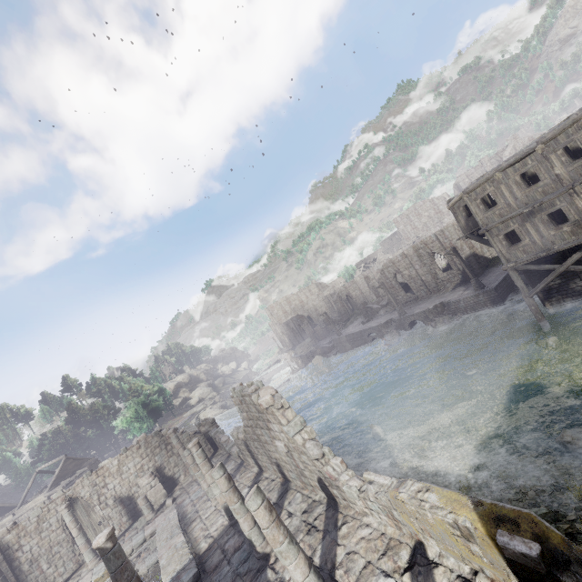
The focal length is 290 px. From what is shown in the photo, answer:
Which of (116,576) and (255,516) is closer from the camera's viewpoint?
(255,516)

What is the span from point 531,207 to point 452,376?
38.5ft

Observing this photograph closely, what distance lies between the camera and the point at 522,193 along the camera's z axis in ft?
56.1

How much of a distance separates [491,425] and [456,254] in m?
17.9

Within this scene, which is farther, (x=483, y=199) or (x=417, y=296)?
(x=417, y=296)

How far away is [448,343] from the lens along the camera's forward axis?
25750 millimetres

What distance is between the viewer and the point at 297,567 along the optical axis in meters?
7.09

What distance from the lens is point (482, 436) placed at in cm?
1391

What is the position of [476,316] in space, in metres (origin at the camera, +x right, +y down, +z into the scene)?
(17.15, 2.31, 26.84)

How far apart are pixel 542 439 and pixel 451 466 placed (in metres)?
3.72

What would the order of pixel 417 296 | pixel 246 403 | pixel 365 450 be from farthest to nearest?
pixel 417 296
pixel 365 450
pixel 246 403

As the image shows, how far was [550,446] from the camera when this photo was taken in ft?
36.9

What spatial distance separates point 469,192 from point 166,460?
2977 centimetres

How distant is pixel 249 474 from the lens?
55.0 ft

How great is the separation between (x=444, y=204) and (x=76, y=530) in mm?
59992

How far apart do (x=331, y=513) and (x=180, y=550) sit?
7.98 meters

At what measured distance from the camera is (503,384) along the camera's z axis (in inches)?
655

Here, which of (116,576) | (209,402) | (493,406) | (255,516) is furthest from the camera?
(209,402)

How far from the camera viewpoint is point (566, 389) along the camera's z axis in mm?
13547

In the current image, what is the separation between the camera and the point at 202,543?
1309 centimetres

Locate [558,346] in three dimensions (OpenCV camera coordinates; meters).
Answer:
(15.33, 3.20, 16.66)

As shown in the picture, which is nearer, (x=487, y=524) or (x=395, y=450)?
(x=487, y=524)

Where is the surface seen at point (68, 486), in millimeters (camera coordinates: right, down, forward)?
(-28557, 25053, 37375)
